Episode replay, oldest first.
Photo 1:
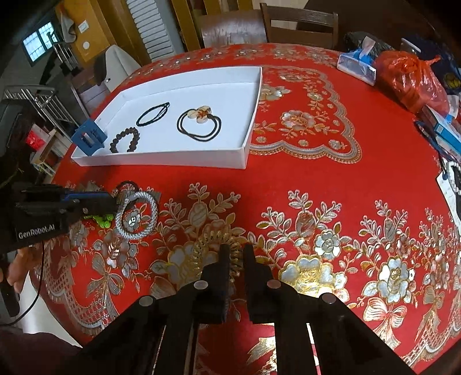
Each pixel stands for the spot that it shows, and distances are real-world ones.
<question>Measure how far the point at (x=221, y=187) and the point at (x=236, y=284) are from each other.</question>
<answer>approx. 3.8 in</answer>
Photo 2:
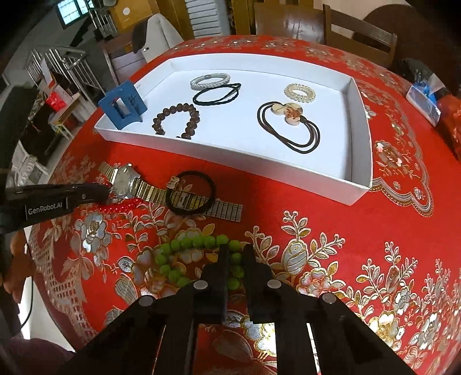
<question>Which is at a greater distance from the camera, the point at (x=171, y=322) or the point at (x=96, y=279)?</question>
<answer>the point at (x=96, y=279)</answer>
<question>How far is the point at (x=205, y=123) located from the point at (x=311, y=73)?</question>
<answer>approx. 7.4 in</answer>
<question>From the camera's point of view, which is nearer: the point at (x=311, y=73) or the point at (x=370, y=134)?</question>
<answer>the point at (x=370, y=134)</answer>
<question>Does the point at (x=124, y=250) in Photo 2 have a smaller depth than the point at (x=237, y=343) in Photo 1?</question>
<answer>no</answer>
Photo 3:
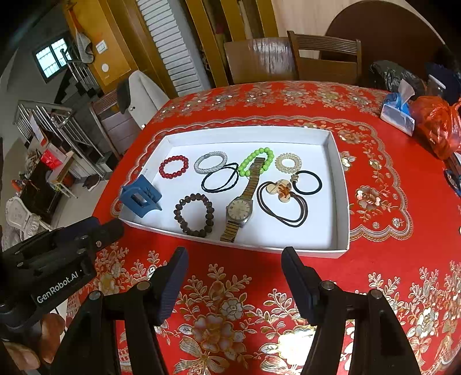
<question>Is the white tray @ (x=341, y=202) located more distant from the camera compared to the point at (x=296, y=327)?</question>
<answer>yes</answer>
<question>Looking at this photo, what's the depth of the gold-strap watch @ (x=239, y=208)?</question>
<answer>approx. 9.6 in</answer>
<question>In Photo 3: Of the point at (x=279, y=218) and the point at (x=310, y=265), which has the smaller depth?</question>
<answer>the point at (x=310, y=265)</answer>
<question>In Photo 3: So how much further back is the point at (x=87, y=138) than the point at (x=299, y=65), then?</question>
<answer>approx. 34.8 in</answer>
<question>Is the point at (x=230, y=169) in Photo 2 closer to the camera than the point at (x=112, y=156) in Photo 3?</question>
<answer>yes</answer>
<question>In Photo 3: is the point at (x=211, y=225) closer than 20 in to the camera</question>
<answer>yes</answer>
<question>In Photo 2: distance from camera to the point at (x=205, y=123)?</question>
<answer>approx. 7.3 in</answer>
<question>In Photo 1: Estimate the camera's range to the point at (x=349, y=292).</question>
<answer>approx. 4.7 in</answer>
